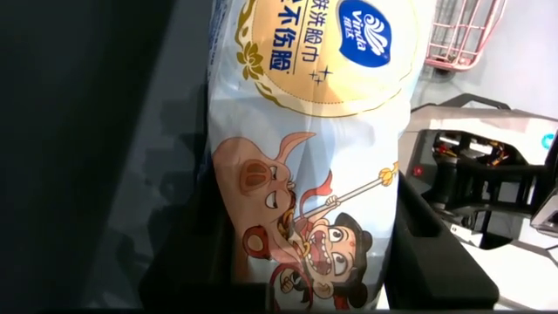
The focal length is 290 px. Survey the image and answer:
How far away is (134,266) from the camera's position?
0.631 ft

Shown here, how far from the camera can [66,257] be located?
0.620 ft

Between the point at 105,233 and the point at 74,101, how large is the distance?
0.10 m

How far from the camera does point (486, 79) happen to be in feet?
3.68

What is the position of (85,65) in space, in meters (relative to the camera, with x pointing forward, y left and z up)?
(0.203, 0.139, 0.069)

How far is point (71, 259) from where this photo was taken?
18.9 centimetres

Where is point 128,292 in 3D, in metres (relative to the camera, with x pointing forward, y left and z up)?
(0.191, 0.101, -0.088)

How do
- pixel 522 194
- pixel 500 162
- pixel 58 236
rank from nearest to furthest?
pixel 58 236
pixel 522 194
pixel 500 162

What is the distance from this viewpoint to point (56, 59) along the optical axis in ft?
0.66

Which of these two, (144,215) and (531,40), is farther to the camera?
(531,40)

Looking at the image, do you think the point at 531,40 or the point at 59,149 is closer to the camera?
the point at 59,149

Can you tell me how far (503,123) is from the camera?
3.072 feet

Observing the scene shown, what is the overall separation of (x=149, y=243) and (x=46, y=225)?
6.9 centimetres

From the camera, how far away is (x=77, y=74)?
0.662 feet

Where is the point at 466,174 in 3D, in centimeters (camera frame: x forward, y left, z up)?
(91.8, -60.9, -3.8)

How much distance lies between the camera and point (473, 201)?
34.93 inches

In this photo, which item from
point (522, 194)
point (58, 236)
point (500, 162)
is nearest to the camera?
point (58, 236)

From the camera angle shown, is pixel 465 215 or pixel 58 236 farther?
pixel 465 215

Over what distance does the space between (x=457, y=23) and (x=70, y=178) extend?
1.41 metres

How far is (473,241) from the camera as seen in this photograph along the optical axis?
2.986 ft

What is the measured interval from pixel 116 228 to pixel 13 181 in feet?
0.25

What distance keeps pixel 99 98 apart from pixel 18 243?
0.360ft
